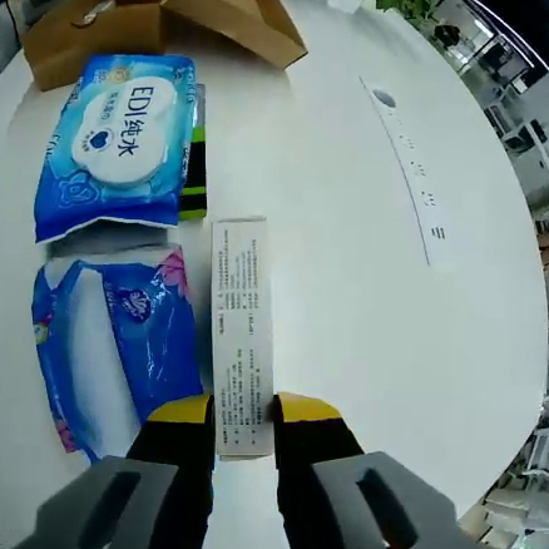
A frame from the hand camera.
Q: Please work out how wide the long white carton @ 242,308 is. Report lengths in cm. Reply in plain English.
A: The width across the long white carton @ 242,308 works out to 3 centimetres.
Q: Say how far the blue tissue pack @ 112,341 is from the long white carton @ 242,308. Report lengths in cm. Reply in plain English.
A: The long white carton @ 242,308 lies at a distance from the blue tissue pack @ 112,341 of about 6 centimetres.
